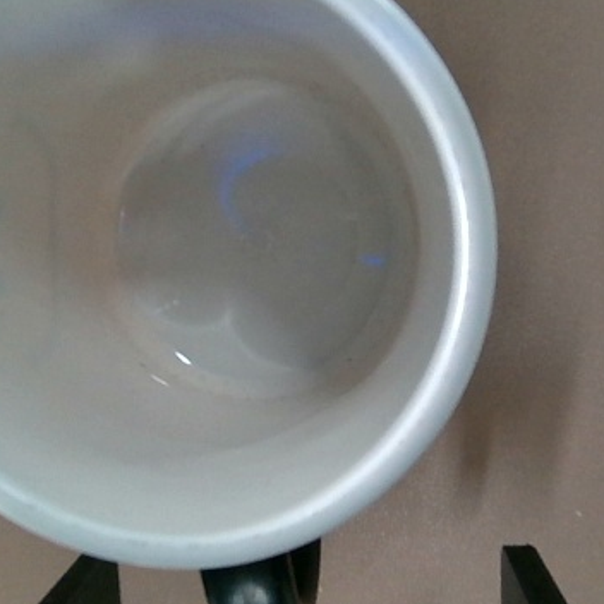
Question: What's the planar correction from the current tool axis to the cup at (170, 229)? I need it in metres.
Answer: 0.039 left, 0.081 up

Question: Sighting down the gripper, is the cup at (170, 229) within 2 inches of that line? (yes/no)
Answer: no

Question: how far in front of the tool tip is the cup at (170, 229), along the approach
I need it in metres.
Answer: 0.025

